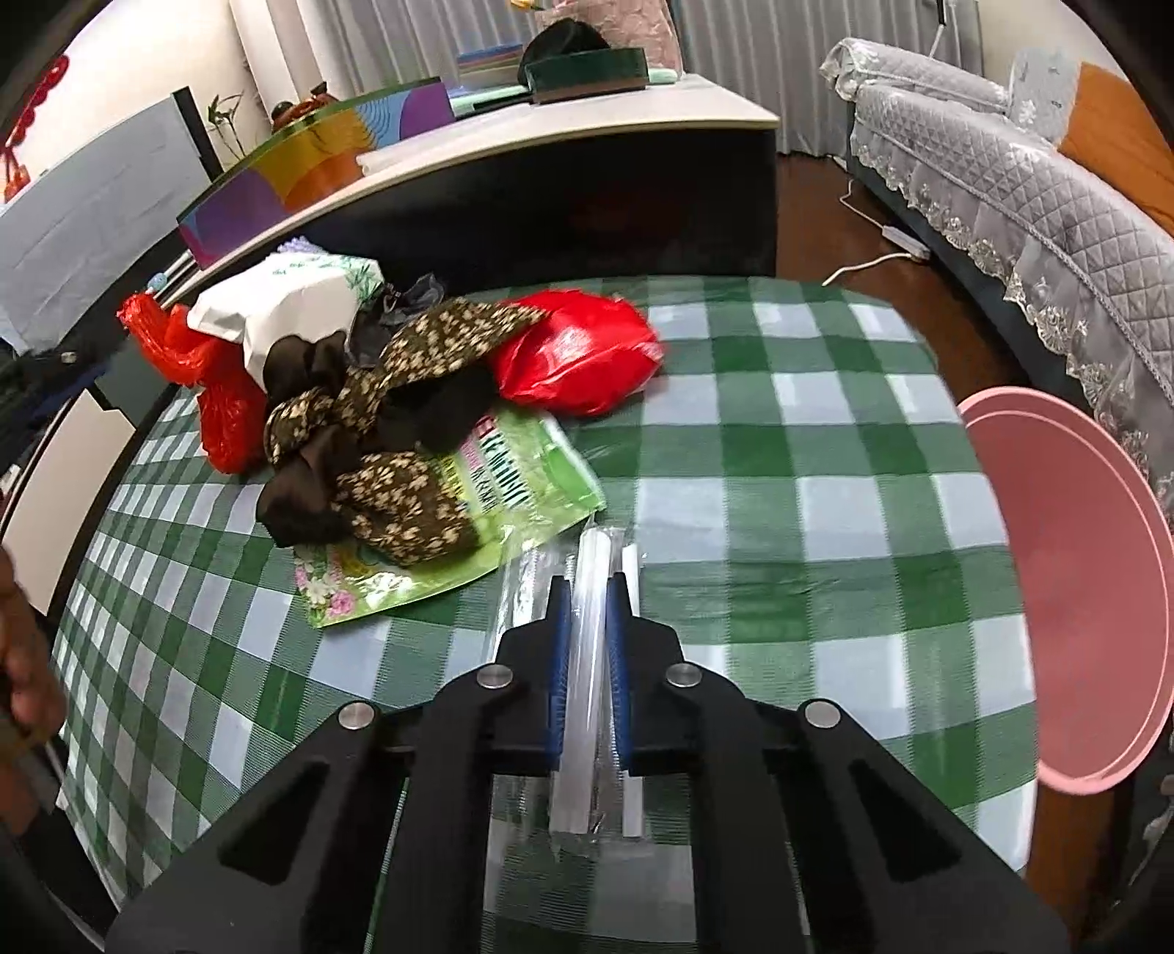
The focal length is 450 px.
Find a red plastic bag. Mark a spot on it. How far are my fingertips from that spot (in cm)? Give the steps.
Where the fingertips would meet: pixel (590, 606), depth ≈ 12.9 cm
Red plastic bag: pixel (596, 349), depth ≈ 17.6 cm
Ahead = object depth − fingertip depth = 17.6 − 12.9 = 4.7 cm
Right of the fingertips ≈ 0.3 cm
Down from the fingertips ≈ -9.0 cm
Total distance = √(ahead² + right² + down²) = √(4.7² + 0.3² + (-9.0)²) = 10.2 cm
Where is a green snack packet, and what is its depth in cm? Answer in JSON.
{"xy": [515, 475], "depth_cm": 17.0}
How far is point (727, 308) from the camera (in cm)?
22.0
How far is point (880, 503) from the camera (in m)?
0.136
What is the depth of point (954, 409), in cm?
15.1
